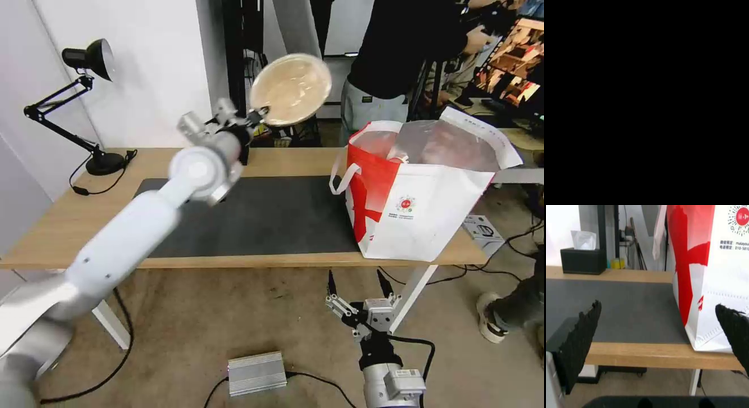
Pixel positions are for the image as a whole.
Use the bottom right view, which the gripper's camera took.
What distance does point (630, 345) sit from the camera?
0.928ft

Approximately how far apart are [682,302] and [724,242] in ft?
0.35

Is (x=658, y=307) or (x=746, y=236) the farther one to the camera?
(x=658, y=307)

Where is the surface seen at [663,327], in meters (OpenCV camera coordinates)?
(0.039, 0.039, 0.338)

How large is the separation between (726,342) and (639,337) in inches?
6.65

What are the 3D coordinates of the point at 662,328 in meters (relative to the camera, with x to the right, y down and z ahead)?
(0.036, 0.040, 0.334)

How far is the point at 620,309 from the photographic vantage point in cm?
41.6

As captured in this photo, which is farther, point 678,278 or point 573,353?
point 678,278

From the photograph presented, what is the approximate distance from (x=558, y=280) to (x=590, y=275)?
0.476 ft

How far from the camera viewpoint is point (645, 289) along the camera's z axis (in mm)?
566

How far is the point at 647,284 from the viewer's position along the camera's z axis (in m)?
0.61

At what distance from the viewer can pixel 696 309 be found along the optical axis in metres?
0.25

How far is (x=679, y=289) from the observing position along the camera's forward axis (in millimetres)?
291

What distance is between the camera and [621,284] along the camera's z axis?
1.991 feet

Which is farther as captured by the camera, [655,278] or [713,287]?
[655,278]

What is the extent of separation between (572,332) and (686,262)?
0.23m

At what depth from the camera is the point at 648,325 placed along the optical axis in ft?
1.13
